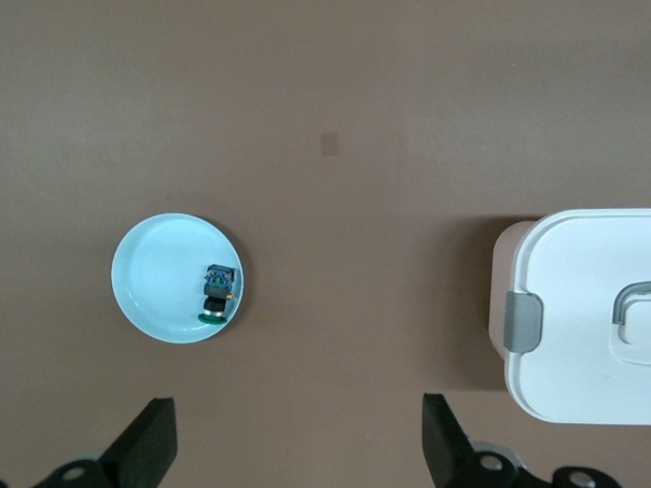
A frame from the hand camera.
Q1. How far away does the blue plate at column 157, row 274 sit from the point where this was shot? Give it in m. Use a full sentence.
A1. Looking through the camera, the blue plate at column 157, row 274 is about 0.595 m away.

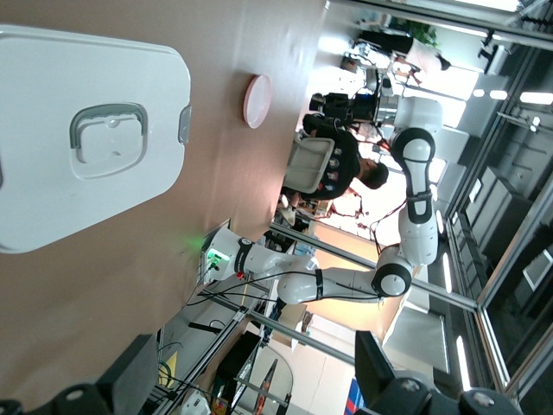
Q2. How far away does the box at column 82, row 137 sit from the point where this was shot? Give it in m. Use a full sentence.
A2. Looking through the camera, the box at column 82, row 137 is about 0.395 m away.

